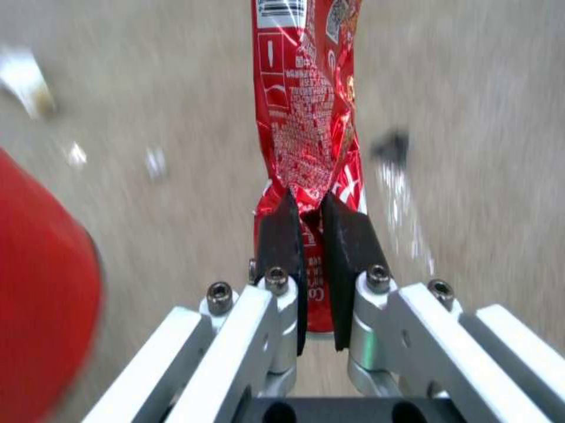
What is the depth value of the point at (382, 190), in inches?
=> About 15.3 in.
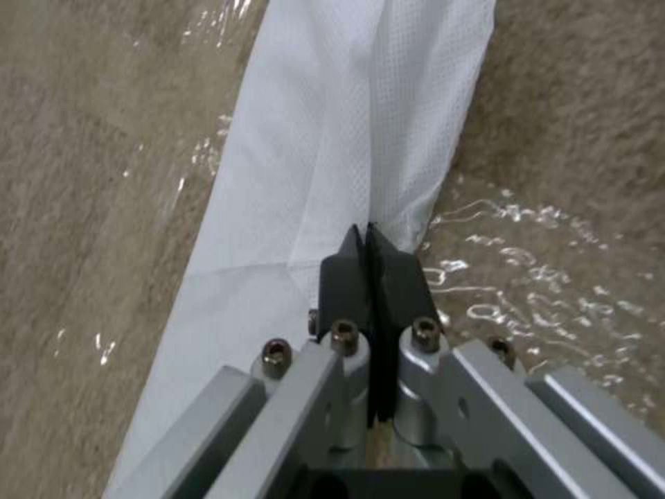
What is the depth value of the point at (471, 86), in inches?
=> About 4.9 in.
